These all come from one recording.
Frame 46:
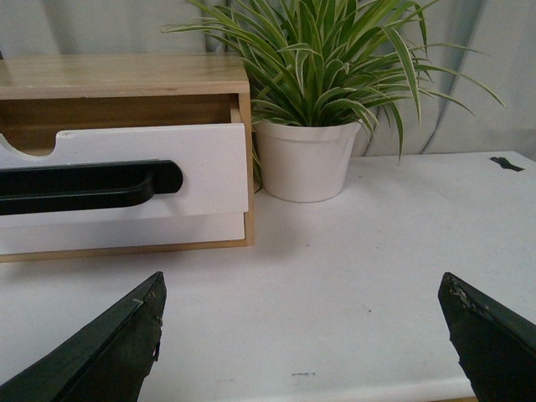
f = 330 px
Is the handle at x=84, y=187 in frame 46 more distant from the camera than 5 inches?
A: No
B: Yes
B
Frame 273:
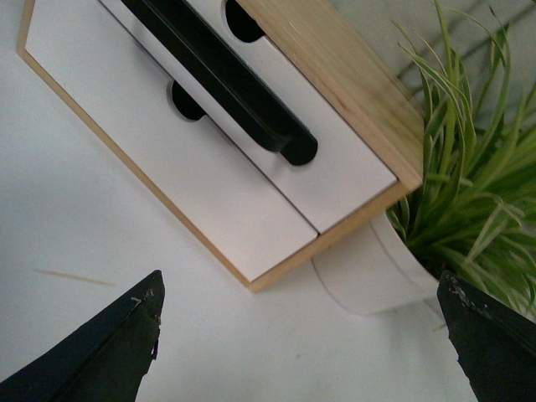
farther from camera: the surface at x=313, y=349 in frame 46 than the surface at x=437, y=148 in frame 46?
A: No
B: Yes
A
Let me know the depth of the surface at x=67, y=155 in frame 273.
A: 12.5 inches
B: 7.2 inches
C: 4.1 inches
A
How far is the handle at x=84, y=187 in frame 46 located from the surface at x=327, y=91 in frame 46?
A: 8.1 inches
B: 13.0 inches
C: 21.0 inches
B
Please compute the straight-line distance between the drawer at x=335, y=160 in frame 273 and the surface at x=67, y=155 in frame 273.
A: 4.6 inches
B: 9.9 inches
B
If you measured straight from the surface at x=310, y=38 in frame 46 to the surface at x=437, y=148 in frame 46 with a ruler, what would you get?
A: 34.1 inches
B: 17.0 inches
B
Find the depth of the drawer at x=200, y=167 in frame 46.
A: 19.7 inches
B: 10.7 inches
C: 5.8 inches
B
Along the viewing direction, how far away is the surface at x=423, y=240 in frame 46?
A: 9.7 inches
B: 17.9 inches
B
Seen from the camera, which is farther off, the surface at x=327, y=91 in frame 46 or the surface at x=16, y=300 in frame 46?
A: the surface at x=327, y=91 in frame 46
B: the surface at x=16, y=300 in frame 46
A
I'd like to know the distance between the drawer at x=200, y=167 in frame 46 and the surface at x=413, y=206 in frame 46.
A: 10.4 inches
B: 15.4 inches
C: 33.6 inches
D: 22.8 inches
B
